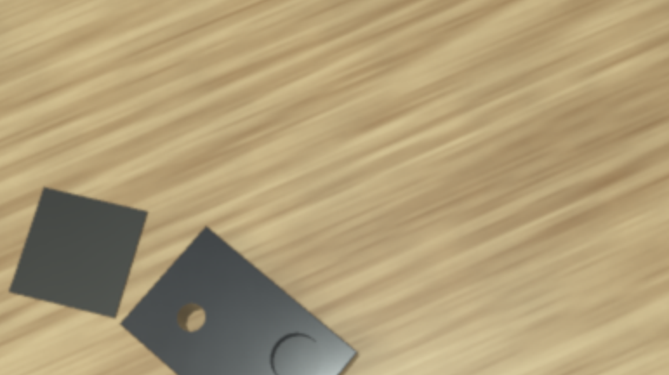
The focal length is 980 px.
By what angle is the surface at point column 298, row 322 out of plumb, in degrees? 90
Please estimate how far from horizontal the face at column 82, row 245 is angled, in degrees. 0
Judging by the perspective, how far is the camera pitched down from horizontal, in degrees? 75
